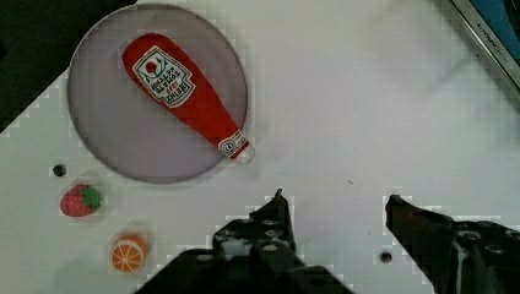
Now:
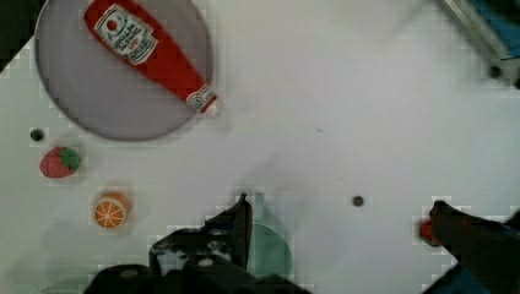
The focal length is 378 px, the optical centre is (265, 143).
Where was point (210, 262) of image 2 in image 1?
on the gripper
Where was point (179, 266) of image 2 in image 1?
on the gripper
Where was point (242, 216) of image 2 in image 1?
on the gripper
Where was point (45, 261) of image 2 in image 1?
out of view
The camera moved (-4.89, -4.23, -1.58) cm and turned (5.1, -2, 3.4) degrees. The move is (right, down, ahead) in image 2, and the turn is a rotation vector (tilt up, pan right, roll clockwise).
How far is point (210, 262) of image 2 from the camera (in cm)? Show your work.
Match in image 1: it moves with the camera, so can't triangulate
Estimated depth: about 9.9 cm
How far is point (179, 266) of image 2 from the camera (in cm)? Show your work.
Match in image 1: it moves with the camera, so can't triangulate
Estimated depth: about 10.3 cm
